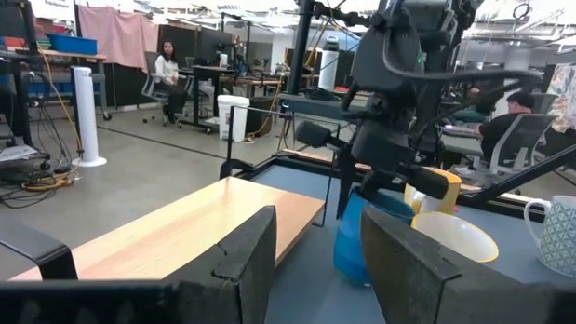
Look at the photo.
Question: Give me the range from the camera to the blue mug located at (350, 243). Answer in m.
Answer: Around 0.34 meters

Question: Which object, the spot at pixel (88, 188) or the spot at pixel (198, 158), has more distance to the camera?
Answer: The spot at pixel (198, 158)

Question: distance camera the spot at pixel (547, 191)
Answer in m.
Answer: Around 2.85 meters

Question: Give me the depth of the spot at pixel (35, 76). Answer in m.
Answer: Around 2.68 meters

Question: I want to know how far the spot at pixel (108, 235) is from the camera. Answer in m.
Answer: Around 0.35 meters

